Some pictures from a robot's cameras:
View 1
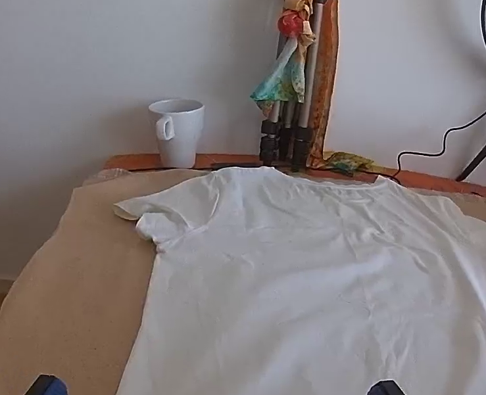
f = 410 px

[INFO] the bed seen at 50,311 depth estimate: 321mm
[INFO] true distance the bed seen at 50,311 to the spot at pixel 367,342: 281mm
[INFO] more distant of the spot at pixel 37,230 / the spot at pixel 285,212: the spot at pixel 37,230
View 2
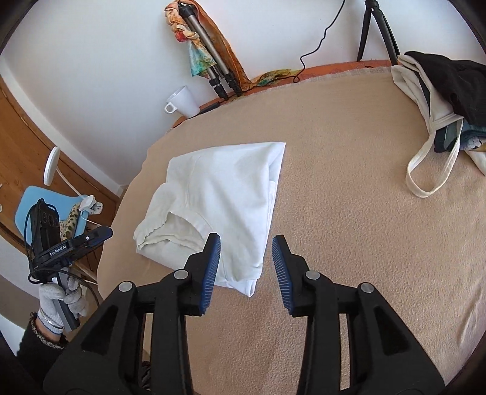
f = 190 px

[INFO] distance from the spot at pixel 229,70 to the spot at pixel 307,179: 373mm
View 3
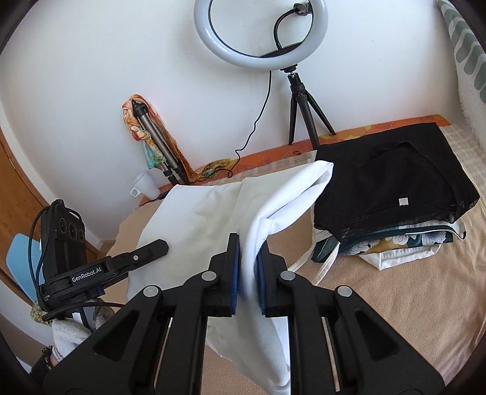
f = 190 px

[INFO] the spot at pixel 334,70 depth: 339mm
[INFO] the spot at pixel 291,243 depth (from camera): 287mm
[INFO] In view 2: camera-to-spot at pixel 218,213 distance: 207mm
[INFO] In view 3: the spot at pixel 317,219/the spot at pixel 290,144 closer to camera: the spot at pixel 317,219
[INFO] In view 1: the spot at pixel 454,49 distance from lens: 596mm
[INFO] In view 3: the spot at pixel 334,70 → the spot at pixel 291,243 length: 402mm
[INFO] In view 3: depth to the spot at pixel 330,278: 215mm
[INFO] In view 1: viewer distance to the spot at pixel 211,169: 610mm
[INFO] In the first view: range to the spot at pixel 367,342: 315mm
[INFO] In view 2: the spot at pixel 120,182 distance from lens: 1379mm
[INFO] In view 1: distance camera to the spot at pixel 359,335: 322mm
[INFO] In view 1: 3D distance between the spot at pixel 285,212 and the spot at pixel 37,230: 529mm
